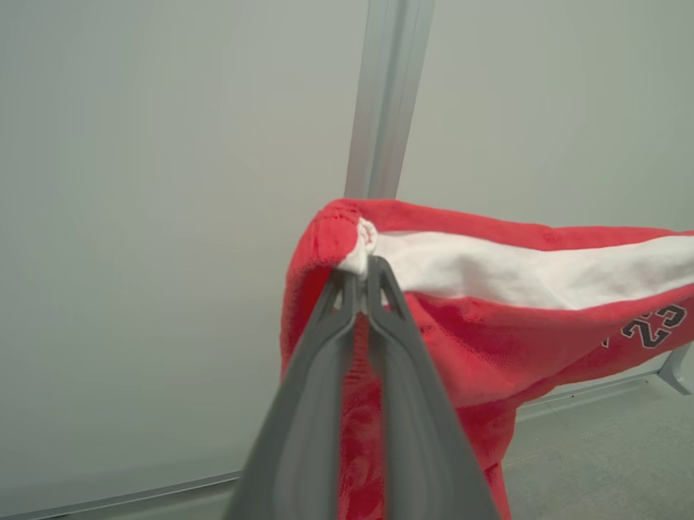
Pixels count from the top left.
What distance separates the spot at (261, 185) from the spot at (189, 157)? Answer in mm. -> ~63 mm
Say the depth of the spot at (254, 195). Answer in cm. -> ~31.8 cm
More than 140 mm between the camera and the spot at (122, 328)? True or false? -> true
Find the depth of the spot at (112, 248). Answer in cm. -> ~29.0 cm
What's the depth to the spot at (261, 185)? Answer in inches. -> ~12.4 in
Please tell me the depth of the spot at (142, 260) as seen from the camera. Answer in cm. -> ~30.5 cm
